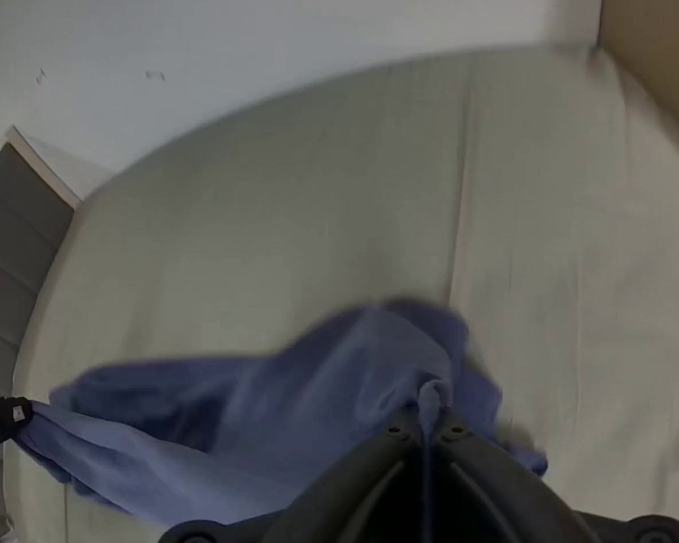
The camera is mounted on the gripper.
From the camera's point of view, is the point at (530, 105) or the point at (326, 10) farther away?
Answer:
the point at (326, 10)
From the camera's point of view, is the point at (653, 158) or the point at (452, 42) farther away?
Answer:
the point at (452, 42)
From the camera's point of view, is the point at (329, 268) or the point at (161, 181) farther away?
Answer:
the point at (161, 181)
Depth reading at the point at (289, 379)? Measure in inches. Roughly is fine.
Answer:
approx. 10 inches
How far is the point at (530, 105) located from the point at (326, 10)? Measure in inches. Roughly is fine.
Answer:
approx. 16 inches
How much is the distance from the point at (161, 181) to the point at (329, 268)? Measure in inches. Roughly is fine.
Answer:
approx. 19 inches
